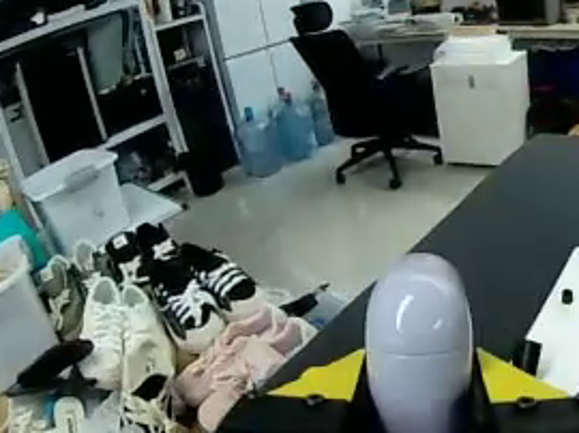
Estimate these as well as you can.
**Question:** Find the depth of the case at (419, 348).
**Answer:** around 8.3 cm

**Question:** Of the two, point (455, 140) and point (106, 219), which is closest to the camera?
**Answer:** point (106, 219)

**Question:** At what distance from the camera does point (393, 239) appear?
**Answer:** around 202.4 cm

**Question:** dist point (106, 219) to the case at (419, 348)?
**Answer:** around 138.4 cm

**Question:** By what amount is point (567, 84) deeper than point (414, 391)?
**Answer:** around 226.7 cm

**Question:** Based on this photo, what's the distance between point (455, 140) and point (393, 239)?
**Answer:** around 79.7 cm

